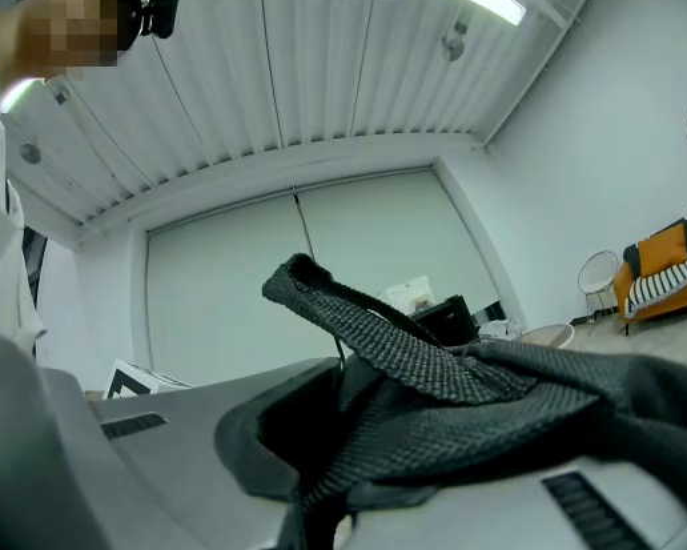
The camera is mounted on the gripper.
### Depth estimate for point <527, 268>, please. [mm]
1742 mm from the camera.

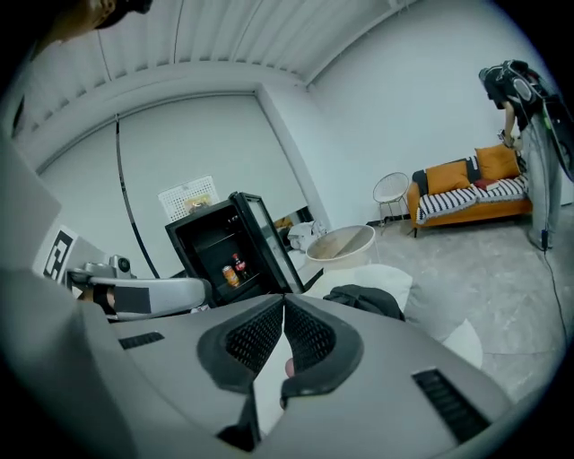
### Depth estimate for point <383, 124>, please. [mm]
1353 mm from the camera.

